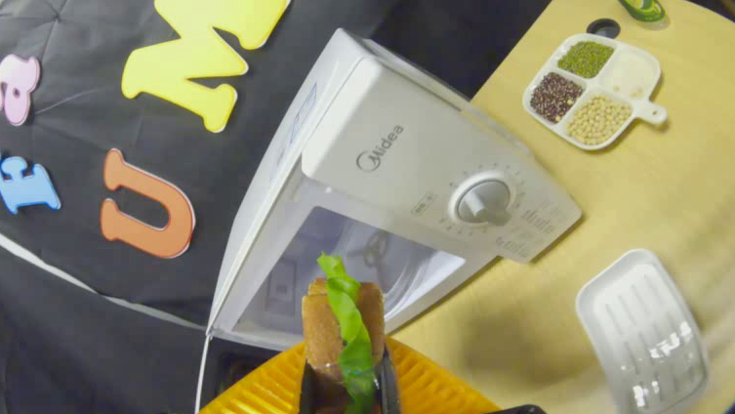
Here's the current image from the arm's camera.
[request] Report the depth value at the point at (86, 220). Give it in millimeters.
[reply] 669mm
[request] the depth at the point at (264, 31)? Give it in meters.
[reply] 0.484m
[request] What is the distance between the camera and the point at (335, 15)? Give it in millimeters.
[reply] 473mm
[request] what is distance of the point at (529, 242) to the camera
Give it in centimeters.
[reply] 26.4cm
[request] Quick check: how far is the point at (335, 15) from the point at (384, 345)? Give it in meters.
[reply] 0.591m
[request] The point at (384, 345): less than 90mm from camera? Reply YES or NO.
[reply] NO
